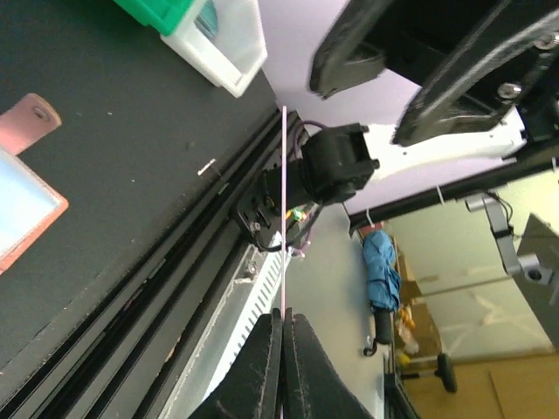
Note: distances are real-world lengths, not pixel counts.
> Please estimate how far pixel (14, 269) lies from pixel (386, 249). Round it. Spell it out.
seventy-five centimetres
> Please estimate how far pixel (199, 150) lies from pixel (111, 311). Round it. Spell it out.
twenty centimetres
> Please estimate how far pixel (148, 161) lies from pixel (418, 160). Round it. Spell it out.
thirty centimetres
> Pixel (148, 161) is how far from the camera? Round it. Spell it out.
thirty-one centimetres
